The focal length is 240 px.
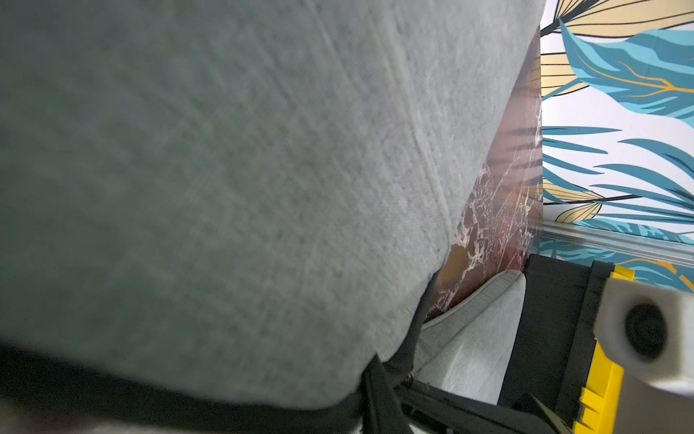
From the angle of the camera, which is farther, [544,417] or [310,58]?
[544,417]

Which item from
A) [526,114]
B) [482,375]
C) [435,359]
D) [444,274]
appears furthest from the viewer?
[526,114]

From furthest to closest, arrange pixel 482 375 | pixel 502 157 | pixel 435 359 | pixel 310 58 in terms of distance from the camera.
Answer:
pixel 502 157, pixel 482 375, pixel 435 359, pixel 310 58

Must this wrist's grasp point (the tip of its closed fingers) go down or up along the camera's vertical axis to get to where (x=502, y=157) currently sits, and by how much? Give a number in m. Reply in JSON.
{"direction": "up", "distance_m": 0.117}

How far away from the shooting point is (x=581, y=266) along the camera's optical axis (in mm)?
492

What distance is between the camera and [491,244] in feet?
1.087

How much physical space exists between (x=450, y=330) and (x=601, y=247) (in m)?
0.697

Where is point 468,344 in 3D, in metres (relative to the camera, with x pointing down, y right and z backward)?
(0.104, 0.106, -0.210)

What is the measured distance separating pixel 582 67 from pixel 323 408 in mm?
511

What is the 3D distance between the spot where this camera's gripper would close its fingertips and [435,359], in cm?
10.9

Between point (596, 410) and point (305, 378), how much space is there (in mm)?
587

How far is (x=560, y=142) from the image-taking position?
46.4cm

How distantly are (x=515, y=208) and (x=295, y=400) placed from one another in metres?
0.435

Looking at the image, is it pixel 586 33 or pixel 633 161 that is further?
pixel 633 161

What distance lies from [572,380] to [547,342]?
63mm

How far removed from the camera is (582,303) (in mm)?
463

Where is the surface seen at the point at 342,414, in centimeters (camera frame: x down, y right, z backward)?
(5.6, -0.1, -7.3)

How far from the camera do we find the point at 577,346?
0.436m

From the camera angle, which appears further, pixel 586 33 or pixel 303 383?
pixel 586 33

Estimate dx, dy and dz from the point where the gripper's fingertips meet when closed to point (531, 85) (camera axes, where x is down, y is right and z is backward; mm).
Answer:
(-214, 246, -227)

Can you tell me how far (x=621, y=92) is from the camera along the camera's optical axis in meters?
0.352

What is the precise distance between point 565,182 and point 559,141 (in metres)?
0.126

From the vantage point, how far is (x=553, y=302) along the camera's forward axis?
1.615ft

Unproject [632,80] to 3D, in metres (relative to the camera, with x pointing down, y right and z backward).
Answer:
(-0.175, 0.395, -0.335)

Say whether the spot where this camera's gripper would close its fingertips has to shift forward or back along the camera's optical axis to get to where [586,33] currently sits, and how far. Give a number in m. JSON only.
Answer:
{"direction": "forward", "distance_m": 0.219}

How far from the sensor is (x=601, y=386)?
1.313 feet

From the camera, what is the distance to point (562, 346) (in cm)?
45.3
